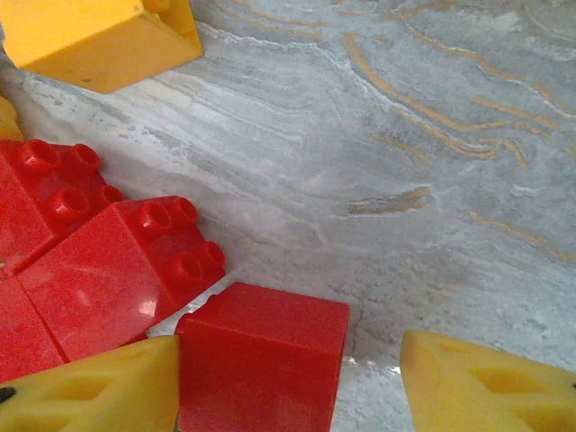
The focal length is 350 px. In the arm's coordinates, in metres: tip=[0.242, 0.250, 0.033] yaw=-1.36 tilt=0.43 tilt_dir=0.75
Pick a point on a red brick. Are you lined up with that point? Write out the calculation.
Red brick: at (260, 360)
Where the gripper would land: (293, 349)
Offset right in the image ~ -0.006 m
Offset up in the image ~ 0.002 m
Image right, in the arm's axes = (cos(yaw), sin(yaw)) = (cos(-1.36), sin(-1.36)) = (0.209, -0.978)
Image up, in the arm's axes = (-sin(yaw), cos(yaw)) = (0.978, 0.209)
Move = offset right * image right + offset up * image up = -0.006 * (0.209, -0.978) + 0.002 * (0.978, 0.209) = (0.001, 0.006) m
Target = tip + move = (0.242, 0.250) + (0.001, 0.006) = (0.243, 0.256) m
Distance to move = sqrt(0.001**2 + 0.006**2) = 0.006 m
Lined up (within 0.02 m)? 0.006 < 0.02, so yes
